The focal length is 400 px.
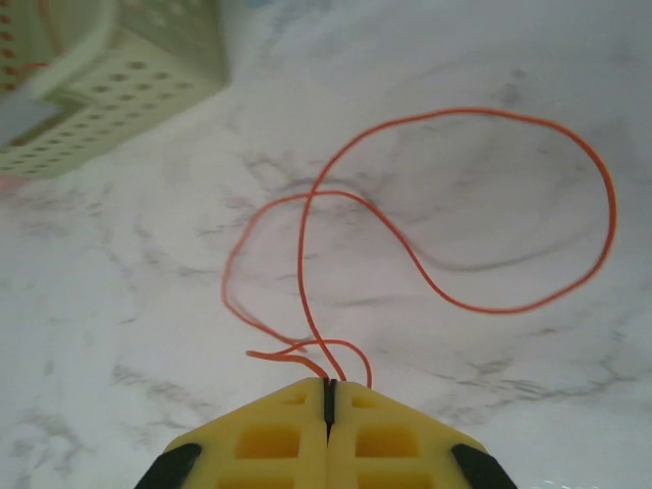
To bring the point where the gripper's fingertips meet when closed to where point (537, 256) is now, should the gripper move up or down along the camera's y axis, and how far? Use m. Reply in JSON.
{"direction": "up", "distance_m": 0.032}

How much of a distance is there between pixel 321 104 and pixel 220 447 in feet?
0.609

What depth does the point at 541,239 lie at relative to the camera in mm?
165

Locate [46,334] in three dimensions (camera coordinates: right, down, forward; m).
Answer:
(-0.227, 0.071, 0.324)

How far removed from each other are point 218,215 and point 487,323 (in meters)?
0.161

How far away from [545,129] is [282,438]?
159mm

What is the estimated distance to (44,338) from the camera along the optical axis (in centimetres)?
32.5

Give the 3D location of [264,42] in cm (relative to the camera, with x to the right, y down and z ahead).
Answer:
(-3.6, -11.9, 23.2)

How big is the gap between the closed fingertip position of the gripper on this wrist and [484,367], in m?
0.107

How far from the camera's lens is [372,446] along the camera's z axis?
0.241 ft

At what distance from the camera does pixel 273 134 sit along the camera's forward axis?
22.7 centimetres

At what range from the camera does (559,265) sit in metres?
0.162

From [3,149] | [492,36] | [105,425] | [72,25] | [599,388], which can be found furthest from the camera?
[72,25]

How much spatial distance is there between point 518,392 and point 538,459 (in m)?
0.027

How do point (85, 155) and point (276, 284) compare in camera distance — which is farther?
point (85, 155)

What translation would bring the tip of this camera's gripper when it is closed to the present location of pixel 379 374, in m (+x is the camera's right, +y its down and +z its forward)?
(0.026, 0.026, 0.102)

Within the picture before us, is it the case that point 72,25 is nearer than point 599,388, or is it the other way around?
point 599,388

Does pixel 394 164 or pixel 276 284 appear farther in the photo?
pixel 276 284

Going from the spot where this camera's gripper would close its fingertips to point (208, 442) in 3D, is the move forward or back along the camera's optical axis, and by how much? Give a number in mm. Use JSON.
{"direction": "back", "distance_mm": 28}

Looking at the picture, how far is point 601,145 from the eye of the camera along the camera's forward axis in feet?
0.514

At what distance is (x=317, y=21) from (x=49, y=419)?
353 mm

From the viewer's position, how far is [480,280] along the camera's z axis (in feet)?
0.576

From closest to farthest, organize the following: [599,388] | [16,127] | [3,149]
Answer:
[599,388] → [16,127] → [3,149]

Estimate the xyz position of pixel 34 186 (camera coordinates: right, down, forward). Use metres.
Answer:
(-0.247, -0.051, 0.337)

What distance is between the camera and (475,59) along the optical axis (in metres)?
0.179

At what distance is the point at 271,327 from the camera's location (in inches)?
8.83

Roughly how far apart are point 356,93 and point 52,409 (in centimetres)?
33.2
